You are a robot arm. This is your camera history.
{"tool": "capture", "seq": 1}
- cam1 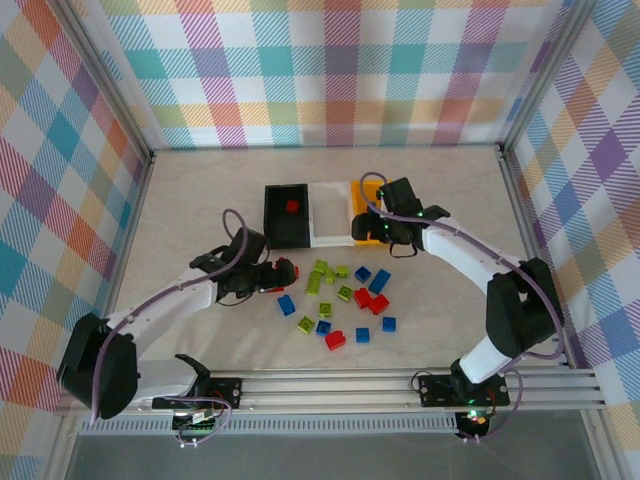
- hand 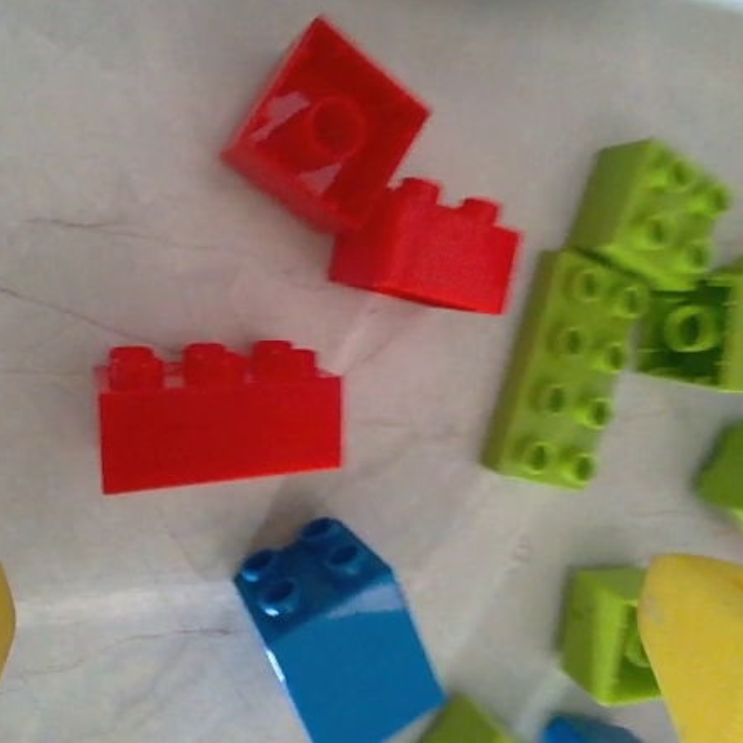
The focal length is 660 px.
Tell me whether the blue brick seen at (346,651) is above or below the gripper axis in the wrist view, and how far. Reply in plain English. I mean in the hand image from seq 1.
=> Move 1.9 inches down.
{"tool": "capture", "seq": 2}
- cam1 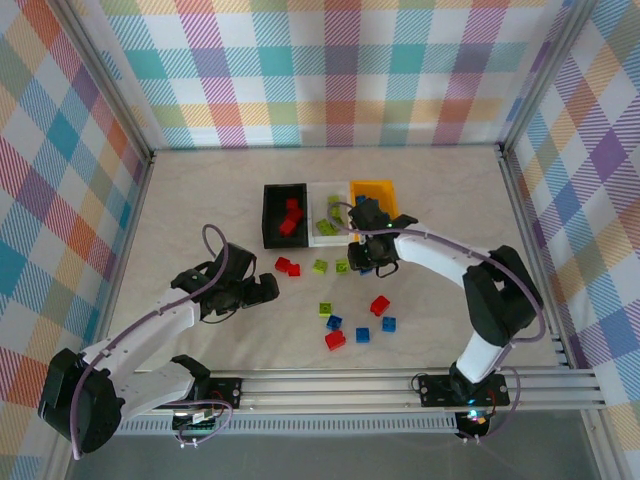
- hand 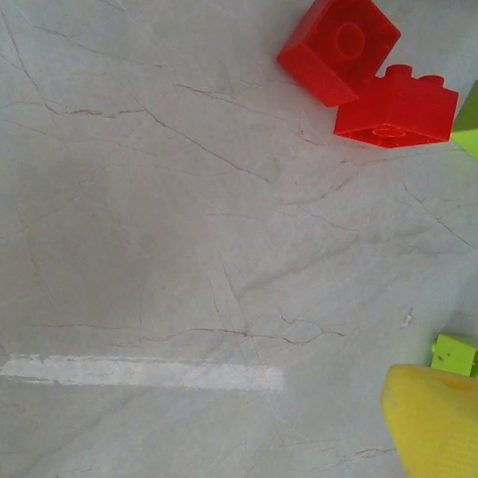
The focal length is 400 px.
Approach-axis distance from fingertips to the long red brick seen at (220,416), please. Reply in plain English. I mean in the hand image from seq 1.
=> About 1.5 inches, forward only.
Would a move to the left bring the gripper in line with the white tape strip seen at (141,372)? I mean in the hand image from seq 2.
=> yes
